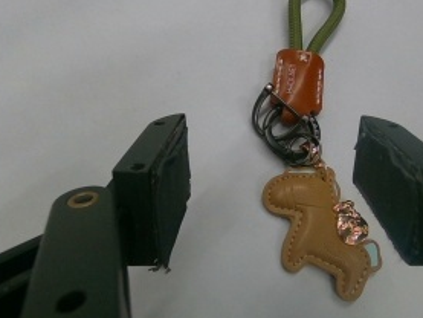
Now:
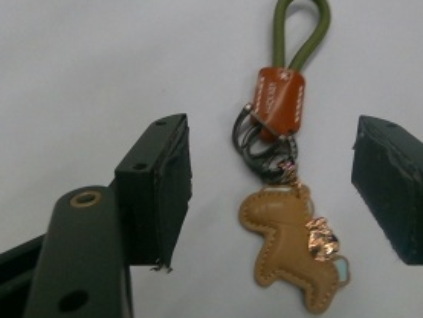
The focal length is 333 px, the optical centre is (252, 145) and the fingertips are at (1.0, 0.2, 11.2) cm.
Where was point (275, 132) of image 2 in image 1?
[298, 112]
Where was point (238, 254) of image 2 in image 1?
[263, 240]
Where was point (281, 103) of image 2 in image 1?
[302, 84]
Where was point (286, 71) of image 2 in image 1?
[305, 53]
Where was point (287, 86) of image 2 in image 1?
[307, 68]
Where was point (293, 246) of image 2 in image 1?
[322, 230]
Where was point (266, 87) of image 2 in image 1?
[285, 69]
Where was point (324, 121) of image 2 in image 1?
[344, 105]
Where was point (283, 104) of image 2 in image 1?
[304, 86]
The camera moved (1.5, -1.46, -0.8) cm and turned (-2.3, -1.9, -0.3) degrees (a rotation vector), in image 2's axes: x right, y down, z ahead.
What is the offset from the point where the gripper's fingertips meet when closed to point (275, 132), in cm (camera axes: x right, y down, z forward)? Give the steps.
Match in image 1: (298, 112)
Lens distortion: small
Corrected for the turn = (298, 112) rotated by (2.3, 1.9, 0.3) degrees = (310, 99)
Disparity in x = 310 - 275 = 35 px
Pixels from centre = 310 - 252 = 58 px
Depth = (focal length * move right - pixels from centre * move ahead) / disparity = (333 * 1.5 - 58 * (-0.8)) / 35 = (499.5 - (-46.4)) / 35 = 545.9 / 35 = 15.6 cm
Right of the camera = (x - centre x) * depth / focal length = (275 - 252) * 15.6 / 333 = 1.1 cm
Down from the camera = (y - centre y) * depth / focal length = (132 - 145) * 15.6 / 333 = -0.6 cm
Offset = (right, down, depth) - fingertips = (1.1, -0.6, 15.6) - (1.0, 0.2, 11.2) = (0.1, -0.8, 4.4) cm
Between the fingers? no
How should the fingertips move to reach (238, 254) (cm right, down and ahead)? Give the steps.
Match in image 1: (263, 240)
Lens distortion: small
Corrected for the turn = (263, 240) rotated by (2.3, 1.9, 0.3) degrees = (273, 226)
Disparity in x = 273 - 238 = 35 px
Pixels from centre = 273 - 252 = 21 px
Depth = (focal length * move right - pixels from centre * move ahead) / disparity = (333 * 1.5 - 21 * (-0.8)) / 35 = (499.5 - (-16.8)) / 35 = 516.3 / 35 = 14.8 cm
Right of the camera = (x - centre x) * depth / focal length = (238 - 252) * 14.8 / 333 = -0.6 cm
Down from the camera = (y - centre y) * depth / focal length = (254 - 145) * 14.8 / 333 = 4.8 cm
Offset = (right, down, depth) - fingertips = (-0.6, 4.8, 14.8) - (1.0, 0.2, 11.2) = (-1.6, 4.6, 3.6) cm
Between the fingers? no
